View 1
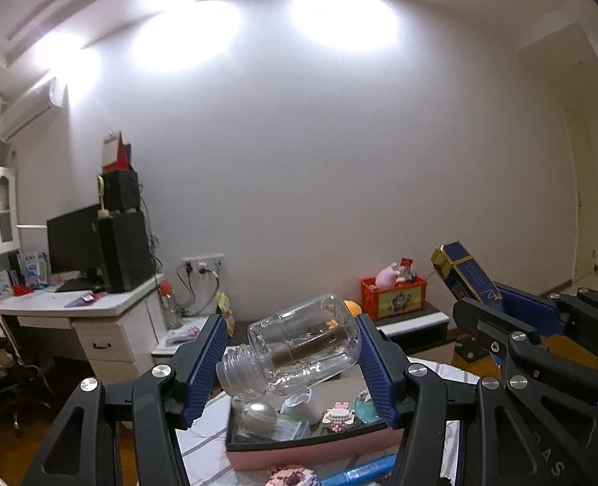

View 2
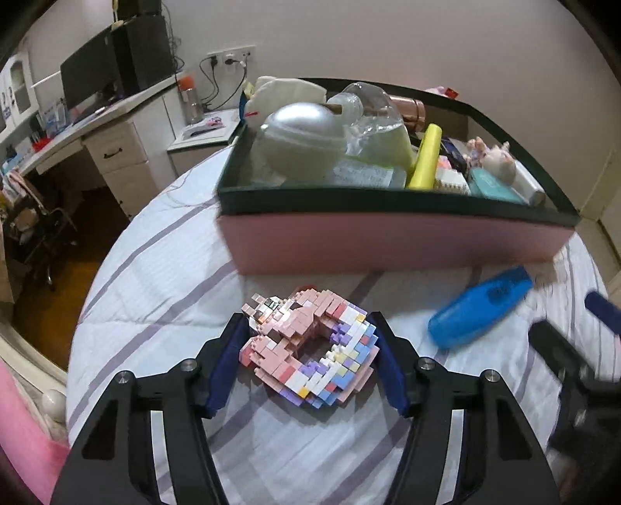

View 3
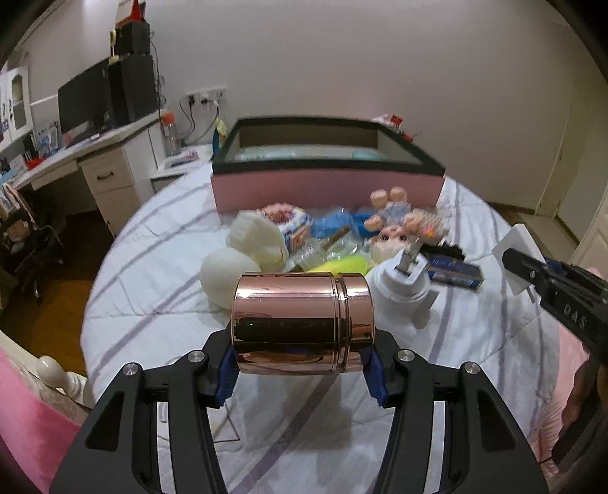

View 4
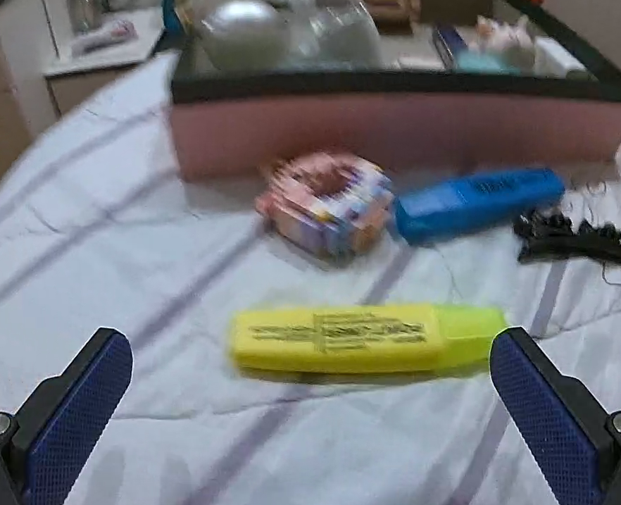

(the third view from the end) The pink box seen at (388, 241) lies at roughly 11 cm from the camera.
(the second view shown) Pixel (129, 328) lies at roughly 11 cm from the camera.
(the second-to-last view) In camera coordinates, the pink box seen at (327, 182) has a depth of 24 cm.
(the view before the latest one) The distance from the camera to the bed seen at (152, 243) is 20 cm.
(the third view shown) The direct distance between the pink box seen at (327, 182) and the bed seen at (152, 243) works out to 19 cm.
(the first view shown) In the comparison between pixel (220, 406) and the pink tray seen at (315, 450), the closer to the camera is the pink tray seen at (315, 450).
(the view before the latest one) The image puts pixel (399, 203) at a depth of 19 cm.
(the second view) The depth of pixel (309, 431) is 8 cm.
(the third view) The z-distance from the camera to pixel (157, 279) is 17 cm.
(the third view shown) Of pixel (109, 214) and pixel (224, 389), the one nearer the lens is pixel (224, 389).
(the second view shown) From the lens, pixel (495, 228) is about 10 cm away.
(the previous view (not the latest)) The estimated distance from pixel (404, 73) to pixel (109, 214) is 182 cm.
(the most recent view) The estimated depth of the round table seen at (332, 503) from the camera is 12 cm.
